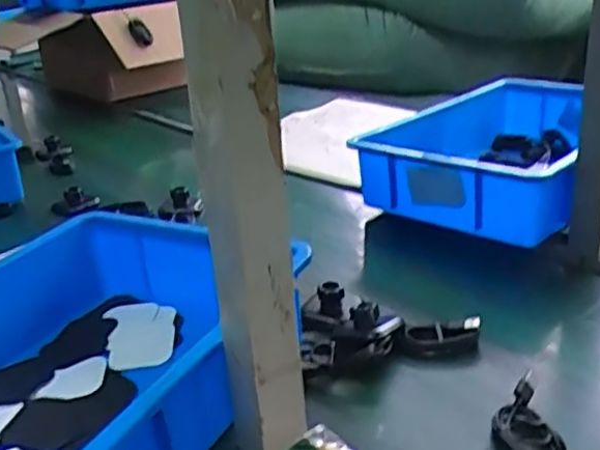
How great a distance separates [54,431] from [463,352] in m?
0.356

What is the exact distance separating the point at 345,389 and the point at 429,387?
0.238 feet

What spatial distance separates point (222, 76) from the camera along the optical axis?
0.368 meters

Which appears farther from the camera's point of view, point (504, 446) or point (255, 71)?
point (504, 446)

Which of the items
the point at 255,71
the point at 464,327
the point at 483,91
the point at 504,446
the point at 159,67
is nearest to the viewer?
the point at 255,71

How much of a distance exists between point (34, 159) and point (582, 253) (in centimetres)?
103.2

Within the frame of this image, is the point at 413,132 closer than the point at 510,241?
No

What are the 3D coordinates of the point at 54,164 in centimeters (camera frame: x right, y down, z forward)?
(-44.3, -10.9, 122.5)

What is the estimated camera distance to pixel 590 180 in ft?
2.297

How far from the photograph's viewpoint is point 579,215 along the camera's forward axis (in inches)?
28.29

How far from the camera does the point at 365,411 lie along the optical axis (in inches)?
22.24

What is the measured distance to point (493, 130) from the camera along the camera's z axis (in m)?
1.053

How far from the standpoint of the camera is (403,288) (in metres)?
0.802

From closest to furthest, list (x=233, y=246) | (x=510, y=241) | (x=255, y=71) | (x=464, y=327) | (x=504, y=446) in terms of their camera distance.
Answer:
(x=255, y=71) < (x=233, y=246) < (x=504, y=446) < (x=464, y=327) < (x=510, y=241)

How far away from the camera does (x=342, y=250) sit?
90.8 cm

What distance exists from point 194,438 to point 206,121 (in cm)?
22.5

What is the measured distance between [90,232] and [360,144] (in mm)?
347

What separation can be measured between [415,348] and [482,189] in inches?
8.61

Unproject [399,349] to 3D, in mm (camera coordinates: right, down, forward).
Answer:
(90, 113, 613)

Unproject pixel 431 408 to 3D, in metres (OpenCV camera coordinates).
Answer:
(0.108, 0.150, 0.554)

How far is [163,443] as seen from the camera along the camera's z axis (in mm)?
424

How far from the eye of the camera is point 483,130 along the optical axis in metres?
1.042

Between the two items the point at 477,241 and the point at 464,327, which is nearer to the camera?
the point at 464,327
